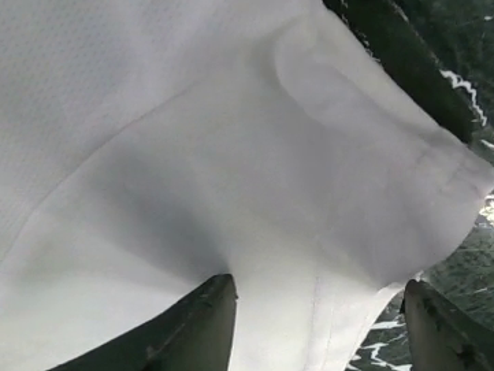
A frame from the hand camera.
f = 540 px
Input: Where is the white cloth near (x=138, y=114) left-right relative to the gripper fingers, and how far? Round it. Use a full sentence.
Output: Seen from the wrist camera, the white cloth near (x=138, y=114) is offset from the fingertips by 0.04 m left.
